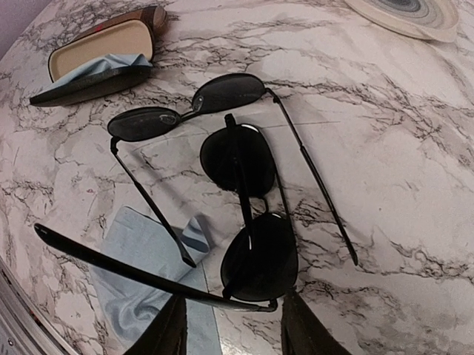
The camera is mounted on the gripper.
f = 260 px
Query: Would the gripper still be short of the blue cloth at [111, 65] after advancing 0.1 meters in the direction it points? Reply YES or NO.
Result: YES
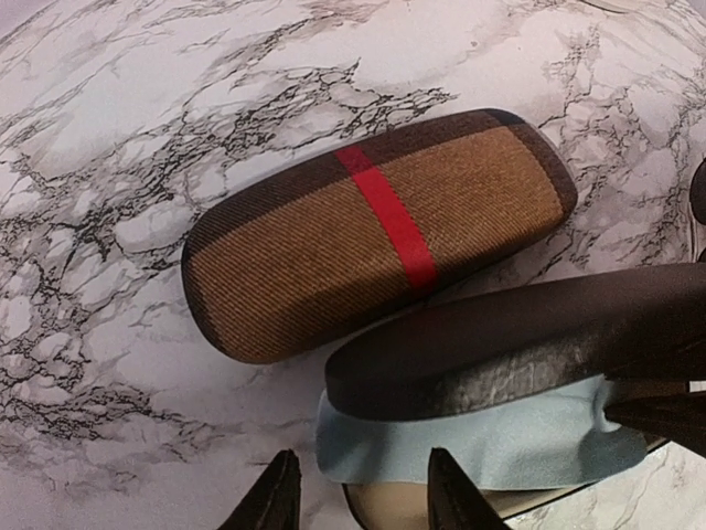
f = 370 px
Query: Would the gripper still be short of the plaid case at [375, 248] after advancing 0.1 meters in the direction it points? Reply YES or NO.
Result: NO
